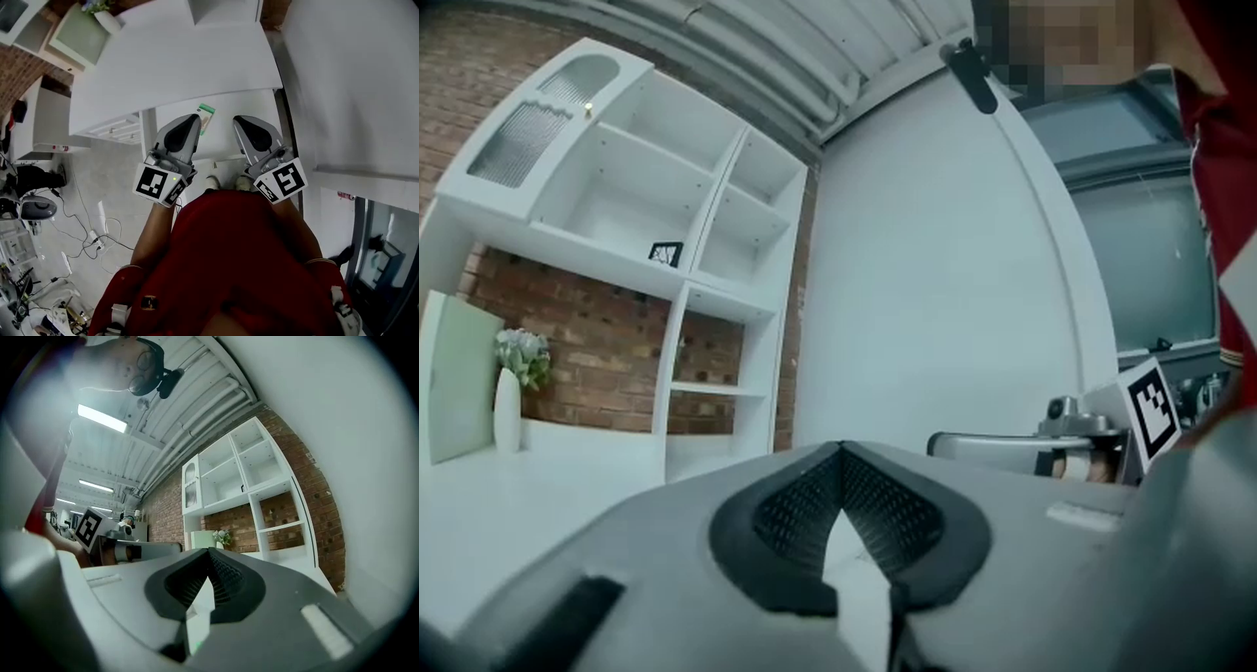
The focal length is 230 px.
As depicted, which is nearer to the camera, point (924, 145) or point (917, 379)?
point (917, 379)

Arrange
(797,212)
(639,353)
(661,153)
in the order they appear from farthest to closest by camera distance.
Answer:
1. (797,212)
2. (639,353)
3. (661,153)

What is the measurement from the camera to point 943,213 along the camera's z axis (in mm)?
784

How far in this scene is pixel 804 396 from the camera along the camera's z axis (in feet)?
3.388

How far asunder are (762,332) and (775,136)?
50.66 inches

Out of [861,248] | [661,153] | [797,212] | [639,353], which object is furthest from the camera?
[861,248]

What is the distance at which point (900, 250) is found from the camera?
0.878m

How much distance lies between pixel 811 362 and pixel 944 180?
3.203 feet

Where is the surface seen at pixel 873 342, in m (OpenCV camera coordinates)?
(0.131, 0.026, 0.875)

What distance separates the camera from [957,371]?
2.176ft

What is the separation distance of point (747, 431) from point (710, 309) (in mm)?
405

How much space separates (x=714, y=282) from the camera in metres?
0.544

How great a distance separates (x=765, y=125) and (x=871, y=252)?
3.556 ft

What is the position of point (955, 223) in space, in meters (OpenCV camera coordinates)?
(0.428, -0.402, 0.745)

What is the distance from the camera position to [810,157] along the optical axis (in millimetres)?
1345

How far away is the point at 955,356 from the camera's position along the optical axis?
67.4 cm

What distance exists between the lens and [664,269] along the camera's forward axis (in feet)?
1.487

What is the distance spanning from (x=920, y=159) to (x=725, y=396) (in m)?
1.339

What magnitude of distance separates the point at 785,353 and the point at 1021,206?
1.095 meters

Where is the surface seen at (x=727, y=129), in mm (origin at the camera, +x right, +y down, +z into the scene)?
(-400, -766, 632)

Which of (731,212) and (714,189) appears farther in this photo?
(731,212)

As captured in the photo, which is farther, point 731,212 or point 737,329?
point 737,329

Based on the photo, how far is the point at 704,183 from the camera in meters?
0.569
